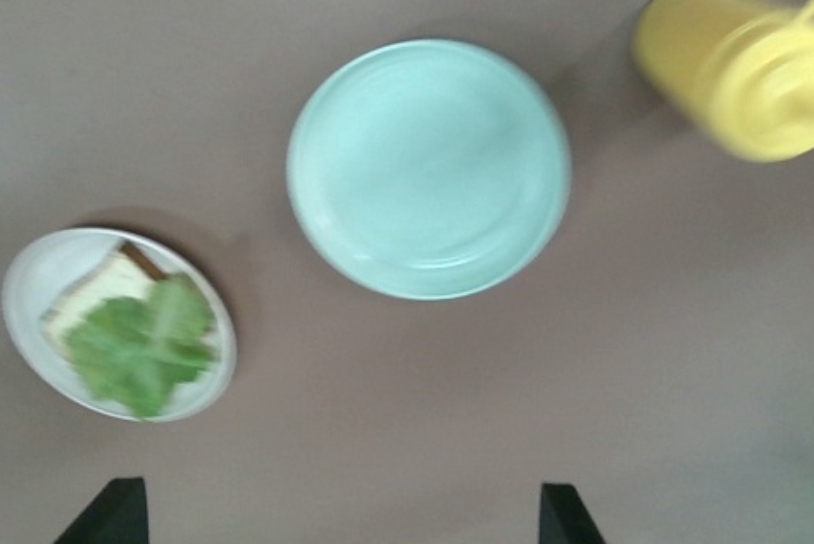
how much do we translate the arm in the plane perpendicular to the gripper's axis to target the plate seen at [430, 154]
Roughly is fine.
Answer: Right 2 in; up 4 in.
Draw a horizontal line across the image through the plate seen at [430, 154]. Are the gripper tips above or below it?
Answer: Below.
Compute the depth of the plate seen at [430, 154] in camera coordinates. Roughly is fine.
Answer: 19 in.
